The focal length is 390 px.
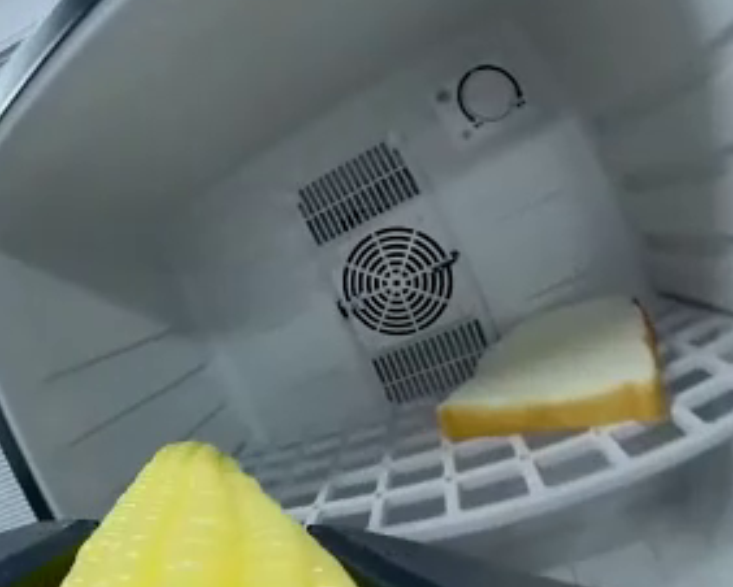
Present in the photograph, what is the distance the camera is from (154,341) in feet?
0.875

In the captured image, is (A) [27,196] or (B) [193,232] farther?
(B) [193,232]

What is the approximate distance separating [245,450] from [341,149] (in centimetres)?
26.3

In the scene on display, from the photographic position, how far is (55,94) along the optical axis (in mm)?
118

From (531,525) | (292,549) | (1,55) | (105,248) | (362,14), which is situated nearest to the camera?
(292,549)

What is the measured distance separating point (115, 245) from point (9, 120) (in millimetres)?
154

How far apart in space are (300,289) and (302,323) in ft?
0.092

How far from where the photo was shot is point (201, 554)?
0.074m

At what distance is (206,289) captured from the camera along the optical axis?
325 millimetres

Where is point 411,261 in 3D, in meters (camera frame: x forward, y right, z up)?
(0.304, 0.033, 0.024)

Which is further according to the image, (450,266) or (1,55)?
(1,55)

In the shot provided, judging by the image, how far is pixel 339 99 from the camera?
0.284m

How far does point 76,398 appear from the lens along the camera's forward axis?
0.581ft

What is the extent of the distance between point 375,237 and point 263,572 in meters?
0.254

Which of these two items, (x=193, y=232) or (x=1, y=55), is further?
(x=1, y=55)

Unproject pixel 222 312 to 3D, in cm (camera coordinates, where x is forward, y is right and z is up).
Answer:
(32.6, -12.3, -1.6)

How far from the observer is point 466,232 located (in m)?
0.302

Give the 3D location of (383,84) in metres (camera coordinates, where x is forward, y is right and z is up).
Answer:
(0.286, 0.020, 0.151)

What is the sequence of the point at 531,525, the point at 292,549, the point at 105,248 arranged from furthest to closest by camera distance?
the point at 105,248 → the point at 531,525 → the point at 292,549

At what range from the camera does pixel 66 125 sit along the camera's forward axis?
5.37 inches

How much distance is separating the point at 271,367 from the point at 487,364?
6.77 inches

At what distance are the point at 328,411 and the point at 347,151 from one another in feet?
0.686

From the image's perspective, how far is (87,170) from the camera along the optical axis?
0.173 metres
